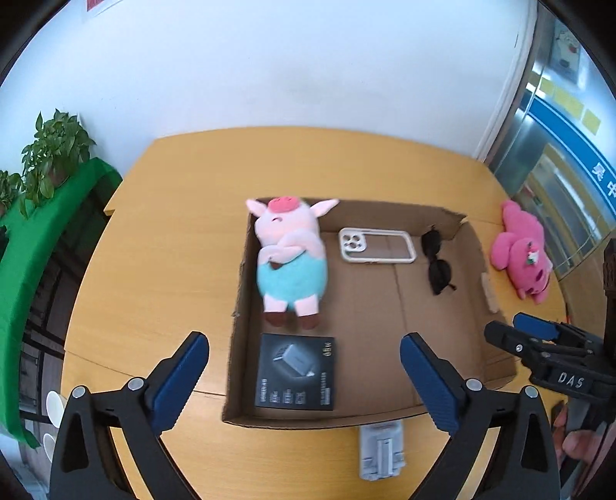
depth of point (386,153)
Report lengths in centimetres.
66.2

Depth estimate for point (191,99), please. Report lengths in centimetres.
58.9

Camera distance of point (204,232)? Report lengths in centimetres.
44.7

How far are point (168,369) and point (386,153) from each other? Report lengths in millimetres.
769

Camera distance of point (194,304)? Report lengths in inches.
14.3

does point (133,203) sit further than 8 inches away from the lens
yes

